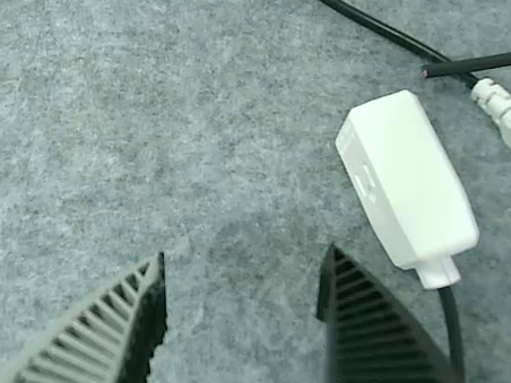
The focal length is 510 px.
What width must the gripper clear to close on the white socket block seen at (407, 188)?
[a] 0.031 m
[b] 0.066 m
[a]
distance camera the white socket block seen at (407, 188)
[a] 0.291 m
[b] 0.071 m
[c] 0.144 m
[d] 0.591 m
[c]
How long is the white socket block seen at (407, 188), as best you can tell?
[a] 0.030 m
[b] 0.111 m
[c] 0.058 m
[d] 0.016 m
[c]
